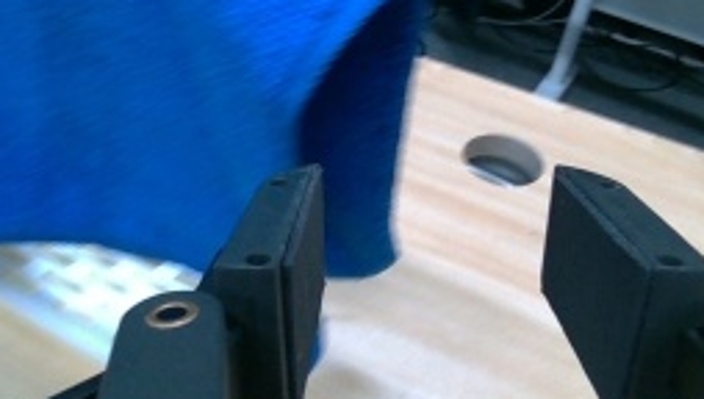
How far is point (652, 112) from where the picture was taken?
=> I'd estimate 160 cm.
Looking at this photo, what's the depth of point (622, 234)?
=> Roughly 8 cm from the viewpoint.
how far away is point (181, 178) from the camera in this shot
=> Maybe 18 cm.
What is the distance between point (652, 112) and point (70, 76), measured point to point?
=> Somewhere around 170 cm.
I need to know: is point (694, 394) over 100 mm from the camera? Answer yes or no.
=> no
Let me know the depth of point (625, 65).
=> The depth is 178 cm.
